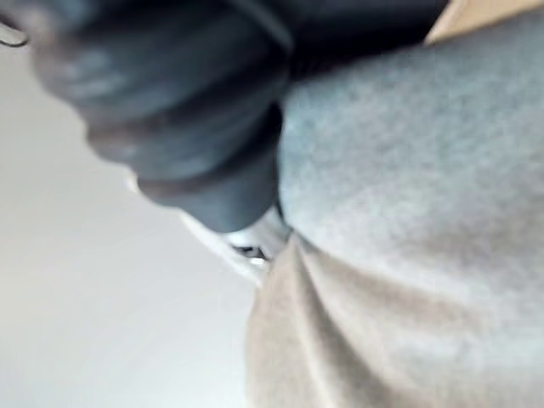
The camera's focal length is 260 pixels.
<question>Estimate the distance between the camera and the point at (500,31). Measure in mm. Answer in JSON.</question>
<answer>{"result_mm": 62}</answer>
<question>What's the z-distance of the point at (342,171) from the camera? Measure in mm. Answer in JSON.</question>
<answer>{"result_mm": 78}</answer>
<question>Need depth of the point at (390,101) from the camera. Measure in mm. Answer in JSON.</question>
<answer>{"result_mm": 79}</answer>
<question>What's the depth of the point at (467,255) in this frame? Measure in mm. Answer in JSON.</question>
<answer>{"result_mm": 77}</answer>
<question>What's the distance to the point at (110,136) from the camera position? Measure in mm. Answer in JSON.</question>
<answer>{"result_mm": 65}</answer>
<question>For this image, determine the depth of the point at (445,62). Measure in mm. Answer in JSON.</question>
<answer>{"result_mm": 70}</answer>
